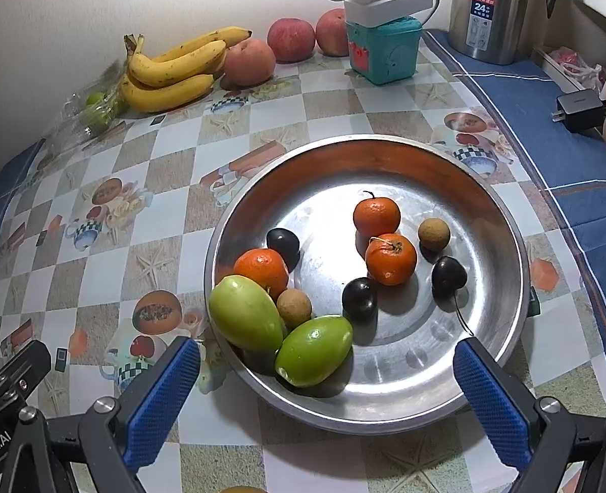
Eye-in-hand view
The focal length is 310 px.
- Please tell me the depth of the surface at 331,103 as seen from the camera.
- 34.7 centimetres
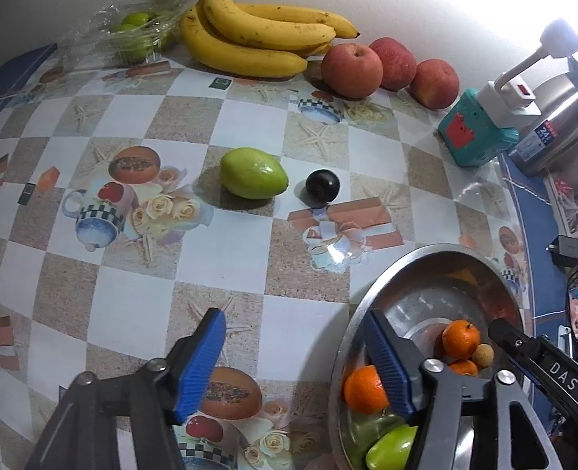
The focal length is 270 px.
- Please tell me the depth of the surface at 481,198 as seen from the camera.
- 28.5 centimetres
